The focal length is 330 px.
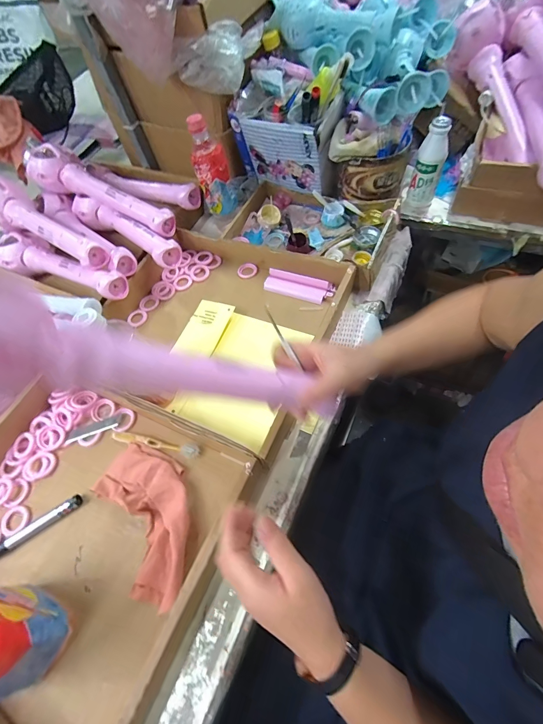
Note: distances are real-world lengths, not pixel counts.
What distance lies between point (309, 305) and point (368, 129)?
32.9 cm

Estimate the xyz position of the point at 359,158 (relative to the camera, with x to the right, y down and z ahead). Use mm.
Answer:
(154, -357, 580)

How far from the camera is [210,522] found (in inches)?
15.91

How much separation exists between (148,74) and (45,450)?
24.07 inches

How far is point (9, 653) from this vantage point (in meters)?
0.297

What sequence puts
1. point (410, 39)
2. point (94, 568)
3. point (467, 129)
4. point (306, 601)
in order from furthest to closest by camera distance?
point (467, 129) → point (410, 39) → point (94, 568) → point (306, 601)

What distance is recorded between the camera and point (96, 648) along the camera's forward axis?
0.357 meters

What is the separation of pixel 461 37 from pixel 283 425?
30.67 inches

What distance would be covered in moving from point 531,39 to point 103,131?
1.016m

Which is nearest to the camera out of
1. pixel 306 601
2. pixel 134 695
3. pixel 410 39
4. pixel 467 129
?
pixel 306 601

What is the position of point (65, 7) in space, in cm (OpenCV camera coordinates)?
(-33.2, -57.0, 53.1)

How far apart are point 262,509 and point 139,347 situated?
27.7 cm

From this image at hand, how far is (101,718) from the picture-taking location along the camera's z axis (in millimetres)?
326

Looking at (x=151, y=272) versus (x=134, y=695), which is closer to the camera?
(x=134, y=695)

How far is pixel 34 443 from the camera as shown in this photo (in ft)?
1.599

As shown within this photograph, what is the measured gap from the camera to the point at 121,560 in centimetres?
40.4

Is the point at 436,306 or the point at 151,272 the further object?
the point at 151,272

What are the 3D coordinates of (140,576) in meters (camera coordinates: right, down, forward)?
(-0.146, 0.240, 0.370)

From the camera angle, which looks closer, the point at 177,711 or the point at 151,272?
the point at 177,711

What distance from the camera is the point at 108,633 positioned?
1.188ft

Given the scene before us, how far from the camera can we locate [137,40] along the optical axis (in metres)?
0.488

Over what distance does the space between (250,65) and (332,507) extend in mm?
787

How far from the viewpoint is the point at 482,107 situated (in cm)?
63.2
